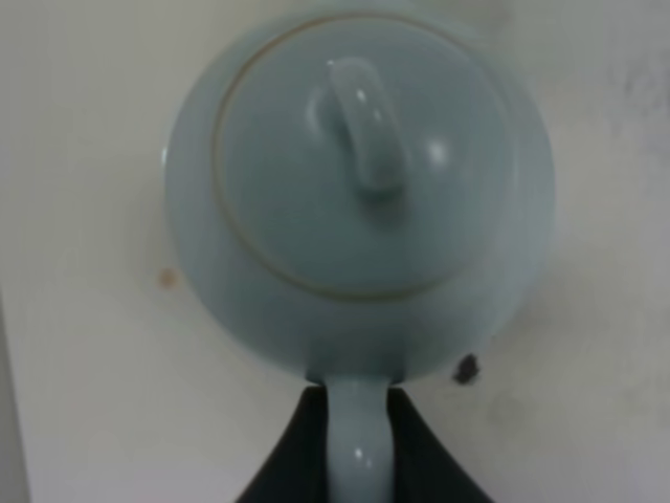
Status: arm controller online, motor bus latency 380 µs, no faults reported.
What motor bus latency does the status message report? The reported motor bus latency is 380 µs.
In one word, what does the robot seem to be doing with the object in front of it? Grasping
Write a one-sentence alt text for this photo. A wrist-camera view looks down on a glossy, pale blue-grey lidded pot on a whitish, stained surface, with dark gripper fingers at the bottom edge.
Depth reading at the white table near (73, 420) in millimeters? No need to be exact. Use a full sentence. From where the picture was taken, the white table near (73, 420) is about 341 mm away.
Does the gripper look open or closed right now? Closed around the pale protruding part
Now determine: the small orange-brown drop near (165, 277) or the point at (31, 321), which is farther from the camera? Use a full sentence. Checking the small orange-brown drop near (165, 277) against the point at (31, 321), the farther from the camera turns out to be the point at (31, 321).
